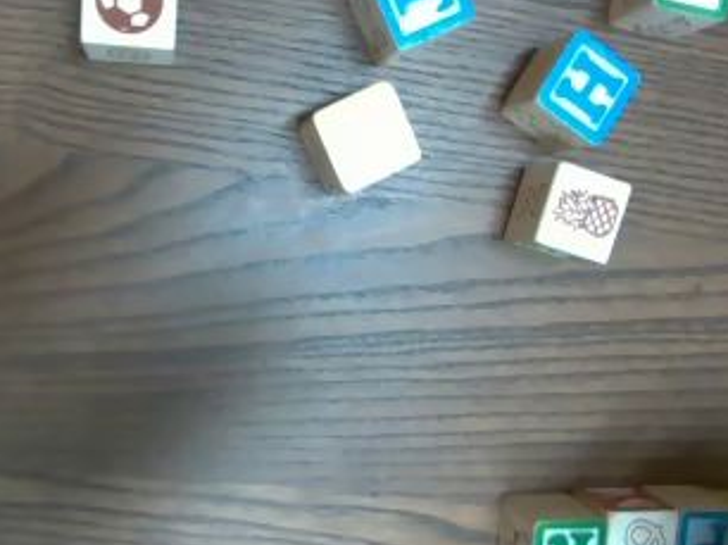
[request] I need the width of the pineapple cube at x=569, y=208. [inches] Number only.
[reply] 1.6
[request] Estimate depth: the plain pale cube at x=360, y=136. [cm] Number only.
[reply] 26.4
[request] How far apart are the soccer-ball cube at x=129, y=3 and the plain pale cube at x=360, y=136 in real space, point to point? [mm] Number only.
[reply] 87
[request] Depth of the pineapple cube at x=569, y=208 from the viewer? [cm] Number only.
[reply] 27.9
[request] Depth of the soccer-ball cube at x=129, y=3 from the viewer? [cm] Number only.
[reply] 24.8
